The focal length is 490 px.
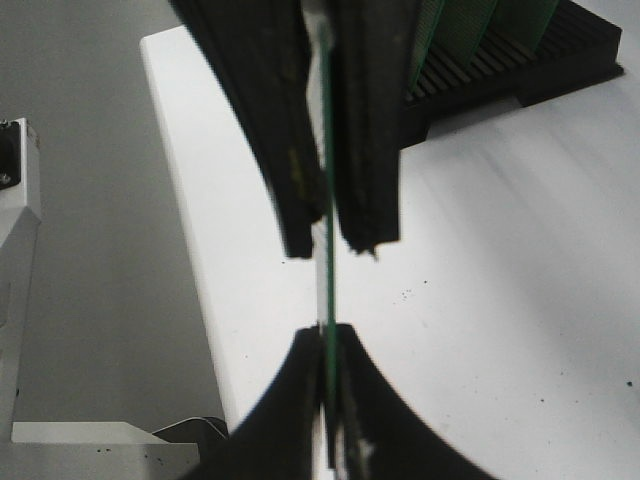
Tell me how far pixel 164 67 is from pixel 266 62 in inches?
17.39

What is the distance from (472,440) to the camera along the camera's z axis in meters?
0.263

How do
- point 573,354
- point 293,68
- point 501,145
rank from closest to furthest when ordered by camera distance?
point 293,68 < point 573,354 < point 501,145

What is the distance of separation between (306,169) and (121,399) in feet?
3.332

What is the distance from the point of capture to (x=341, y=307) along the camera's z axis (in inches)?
12.41

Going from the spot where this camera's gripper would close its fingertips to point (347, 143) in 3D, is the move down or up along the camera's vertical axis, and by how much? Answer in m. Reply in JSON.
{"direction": "up", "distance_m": 0.048}

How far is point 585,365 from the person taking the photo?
280 millimetres

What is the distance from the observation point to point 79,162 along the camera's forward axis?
132.9cm

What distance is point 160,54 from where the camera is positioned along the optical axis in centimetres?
49.7

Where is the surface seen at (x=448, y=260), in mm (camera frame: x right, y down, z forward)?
(88, 21, 329)

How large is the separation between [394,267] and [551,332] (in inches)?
3.94

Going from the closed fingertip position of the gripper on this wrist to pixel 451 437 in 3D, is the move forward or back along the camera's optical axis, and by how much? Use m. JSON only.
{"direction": "forward", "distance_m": 0.149}

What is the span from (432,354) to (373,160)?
0.749ft

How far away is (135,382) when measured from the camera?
3.247 feet

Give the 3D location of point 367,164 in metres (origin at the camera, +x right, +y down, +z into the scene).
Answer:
(0.009, -0.012, 0.090)

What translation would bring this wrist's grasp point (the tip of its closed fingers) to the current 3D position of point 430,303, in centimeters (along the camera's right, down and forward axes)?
(6.9, 1.5, 19.5)

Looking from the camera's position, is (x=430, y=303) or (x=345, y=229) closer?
(x=345, y=229)

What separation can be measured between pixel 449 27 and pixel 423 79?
5.2 centimetres

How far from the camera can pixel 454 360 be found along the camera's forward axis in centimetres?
28.9

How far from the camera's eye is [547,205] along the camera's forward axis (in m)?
0.346

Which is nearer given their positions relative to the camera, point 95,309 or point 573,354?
point 573,354

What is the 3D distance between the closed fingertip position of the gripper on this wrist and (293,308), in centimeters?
20.4

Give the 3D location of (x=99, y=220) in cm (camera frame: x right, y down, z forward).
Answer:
(-53.6, -2.0, 122.1)

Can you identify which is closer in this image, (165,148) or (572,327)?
(572,327)

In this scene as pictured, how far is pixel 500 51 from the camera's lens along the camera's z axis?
0.395 meters

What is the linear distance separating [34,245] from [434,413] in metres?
0.333

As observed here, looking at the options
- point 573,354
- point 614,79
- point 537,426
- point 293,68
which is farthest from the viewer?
point 614,79
